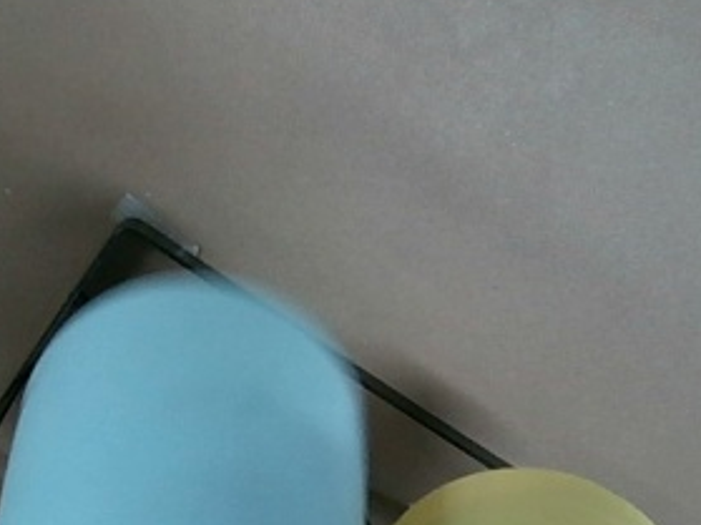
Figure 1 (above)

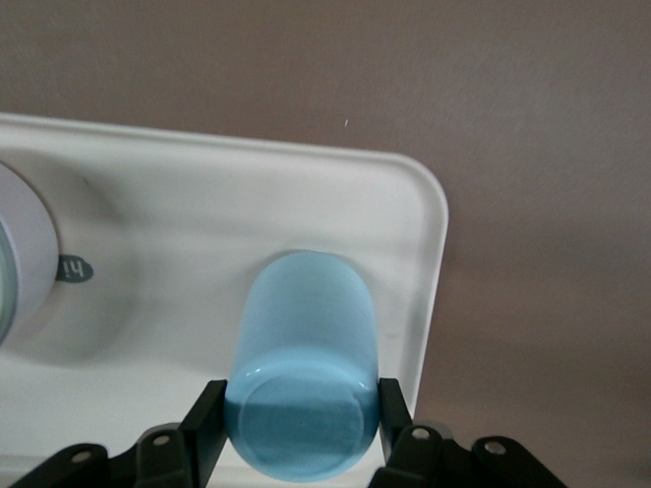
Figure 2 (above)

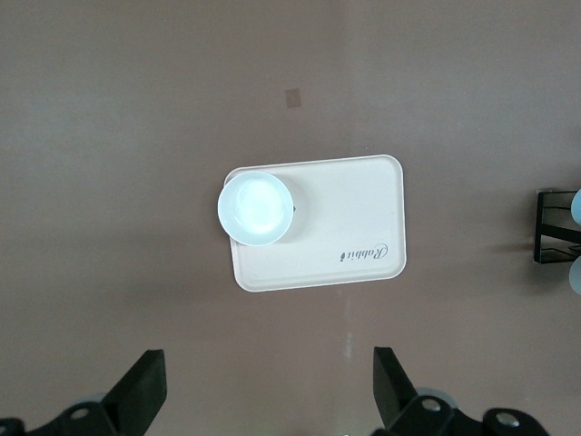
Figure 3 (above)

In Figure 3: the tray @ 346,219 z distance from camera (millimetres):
616
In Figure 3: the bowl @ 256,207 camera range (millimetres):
590
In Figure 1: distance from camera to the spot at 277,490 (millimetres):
155
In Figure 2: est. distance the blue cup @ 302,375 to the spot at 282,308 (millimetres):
36
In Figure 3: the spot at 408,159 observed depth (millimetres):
605
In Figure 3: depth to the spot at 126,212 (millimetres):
600
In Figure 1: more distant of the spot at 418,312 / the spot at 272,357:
spot at 418,312
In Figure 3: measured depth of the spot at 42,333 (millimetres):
627
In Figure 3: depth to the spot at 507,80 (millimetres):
590
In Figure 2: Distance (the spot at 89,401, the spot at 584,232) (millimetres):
304
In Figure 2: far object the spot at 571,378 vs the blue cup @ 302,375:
spot at 571,378
